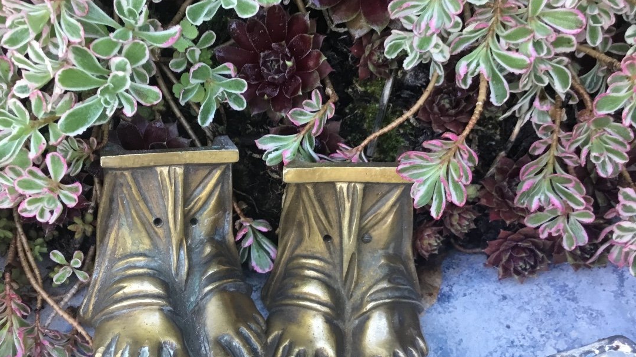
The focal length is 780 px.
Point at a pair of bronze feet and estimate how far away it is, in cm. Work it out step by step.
Pixel: (210, 301)
Opposite edges: (97, 256), (417, 301)
Apparent span = sqrt((417 - 97)^2 + (301 - 256)^2) = 323 px
True span ≈ 13.2 cm
Distance = focal length * true span / apparent span = 780 * 13.2 / 323 = 31.9 cm
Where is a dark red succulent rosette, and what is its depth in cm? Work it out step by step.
Pixel: (275, 59)
Opposite edges: (254, 17), (300, 105)
Apparent span = sqrt((300 - 254)^2 + (105 - 17)^2) = 99 px
True span ≈ 4.0 cm
Distance = focal length * true span / apparent span = 780 * 4.0 / 99 = 31.5 cm
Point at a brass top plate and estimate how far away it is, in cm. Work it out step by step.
Pixel: (171, 155)
Opposite edges: (100, 160), (238, 151)
Apparent span = sqrt((238 - 100)^2 + (160 - 151)^2) = 138 px
True span ≈ 5.5 cm
Distance = focal length * true span / apparent span = 780 * 5.5 / 138 = 31.1 cm
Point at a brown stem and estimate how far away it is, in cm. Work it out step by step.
Pixel: (36, 275)
Opposite edges: (14, 209), (90, 346)
Apparent span = sqrt((90 - 14)^2 + (346 - 209)^2) = 157 px
True span ≈ 6.5 cm
Distance = focal length * true span / apparent span = 780 * 6.5 / 157 = 32.3 cm
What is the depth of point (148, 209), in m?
0.320
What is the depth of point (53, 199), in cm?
29.2
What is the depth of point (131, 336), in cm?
30.9
